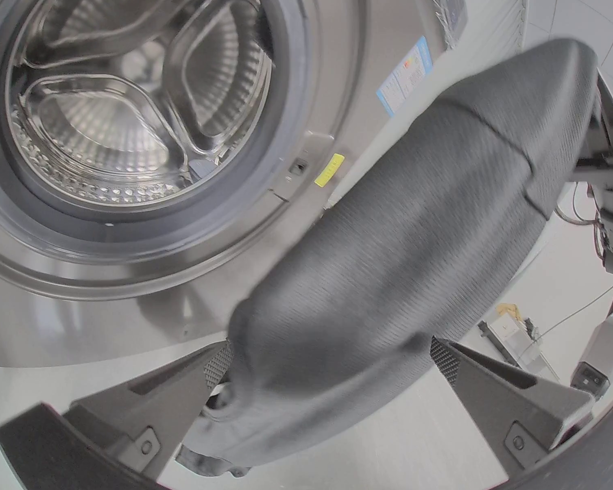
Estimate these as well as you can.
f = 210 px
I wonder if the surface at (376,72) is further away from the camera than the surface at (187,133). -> no
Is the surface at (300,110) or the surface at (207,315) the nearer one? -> The nearer one is the surface at (300,110).
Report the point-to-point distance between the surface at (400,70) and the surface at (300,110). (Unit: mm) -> It comes to 158mm.
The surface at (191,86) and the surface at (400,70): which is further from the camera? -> The surface at (191,86) is further.
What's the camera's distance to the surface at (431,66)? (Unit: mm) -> 224mm, roughly.
